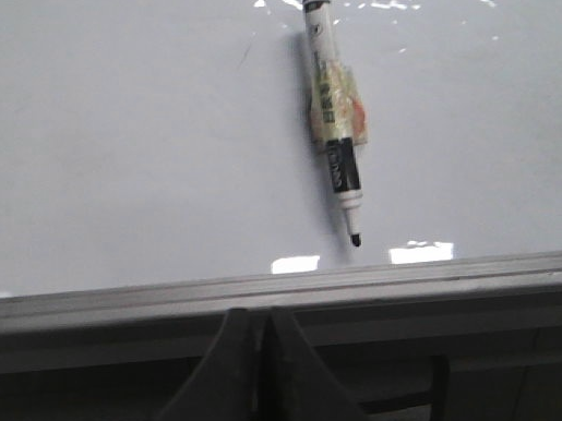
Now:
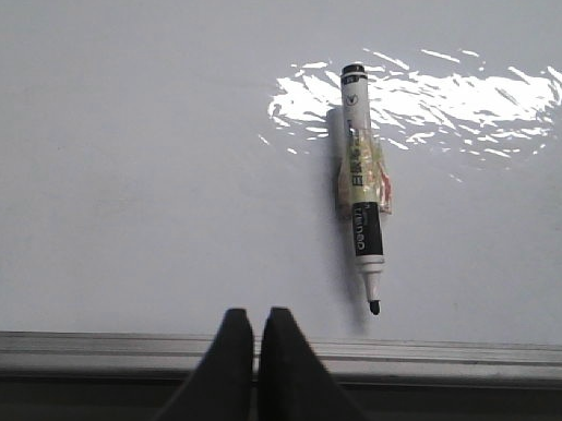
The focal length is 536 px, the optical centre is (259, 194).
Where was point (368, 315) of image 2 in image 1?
[350, 247]
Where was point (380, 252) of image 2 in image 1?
[357, 187]
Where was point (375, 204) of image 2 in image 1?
[349, 139]
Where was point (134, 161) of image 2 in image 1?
[100, 117]
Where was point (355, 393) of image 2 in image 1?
[344, 315]
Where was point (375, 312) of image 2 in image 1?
[357, 244]
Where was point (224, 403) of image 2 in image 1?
on the gripper
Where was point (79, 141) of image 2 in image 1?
[40, 102]
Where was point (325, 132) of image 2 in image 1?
[293, 62]
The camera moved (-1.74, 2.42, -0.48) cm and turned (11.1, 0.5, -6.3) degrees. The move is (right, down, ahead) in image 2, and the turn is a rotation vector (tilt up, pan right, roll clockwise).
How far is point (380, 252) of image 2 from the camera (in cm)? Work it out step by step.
In image 1: (357, 187)
Lens distortion: small
Corrected for the turn = (357, 187) rotated by (-11.1, -0.5, 6.3) degrees = (348, 302)
Disparity in y = 302 − 252 = 50 px
Pixels from centre = 302 − 194 = 108 px
Depth = (focal length × move down − pixels from centre × move ahead) ÷ disparity = (536 × 2.42 − 108 × (-0.48)) ÷ 50 = (1297.12 − (-51.84)) ÷ 50 = 1348.96 ÷ 50 = 27.0 cm
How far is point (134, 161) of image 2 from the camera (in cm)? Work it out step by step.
In image 1: (100, 117)
Lens distortion: small
Corrected for the turn = (100, 117) rotated by (-11.1, -0.5, 6.3) degrees = (100, 204)
Disparity in y = 204 − 161 = 43 px
Pixels from centre = 204 − 194 = 10 px
Depth = (focal length × move down − pixels from centre × move ahead) ÷ disparity = (536 × 2.42 − 10 × (-0.48)) ÷ 43 = (1297.12 − (-4.8)) ÷ 43 = 1301.92 ÷ 43 = 30.3 cm
